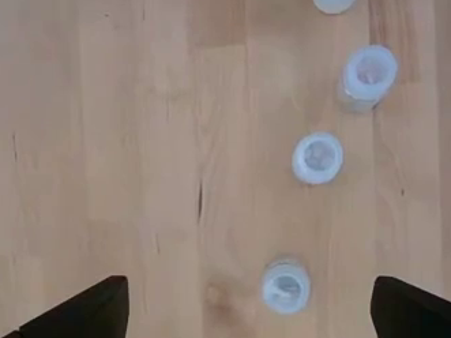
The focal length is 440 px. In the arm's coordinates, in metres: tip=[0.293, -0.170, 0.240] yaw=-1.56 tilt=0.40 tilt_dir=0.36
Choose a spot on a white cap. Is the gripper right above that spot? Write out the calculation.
White cap: pixel (318, 156)
Spot straight below the gripper: (266, 258)
Offset right in the picture ≈ 0.035 m
Offset up in the picture ≈ 0.071 m
Picture right, in the arm's axes = (cos(yaw), sin(yaw)) = (cos(-1.56), sin(-1.56)) = (0.011, -1.000)
Picture up, in the arm's axes = (-sin(yaw), cos(yaw)) = (1.000, 0.011)
Move = offset right · picture right + offset up · picture up = 0.035 · (0.011, -1.000) + 0.071 · (1.000, 0.011) = (0.071, -0.034) m
Goal = tip + move = (0.293, -0.170) + (0.071, -0.034) = (0.364, -0.204) m
Length of the move = √(0.071² + (-0.034)²) = 0.079 m
Lined up (within 0.02 m)? 0.079 ≥ 0.02, so no
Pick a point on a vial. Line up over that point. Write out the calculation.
Vial: pixel (369, 74)
Spot straight below the gripper: (266, 258)
Offset right in the picture ≈ 0.067 m
Offset up in the picture ≈ 0.121 m
Picture right, in the arm's axes = (cos(yaw), sin(yaw)) = (cos(-1.56), sin(-1.56)) = (0.011, -1.000)
Picture up, in the arm's axes = (-sin(yaw), cos(yaw)) = (1.000, 0.011)
Move = offset right · picture right + offset up · picture up = 0.067 · (0.011, -1.000) + 0.121 · (1.000, 0.011) = (0.122, -0.066) m
Goal = tip + move = (0.293, -0.170) + (0.122, -0.066) = (0.415, -0.236) m
Length of the move = √(0.122² + (-0.066)²) = 0.139 m
Already lined up (within 0.02 m)? 0.139 ≥ 0.02, so no
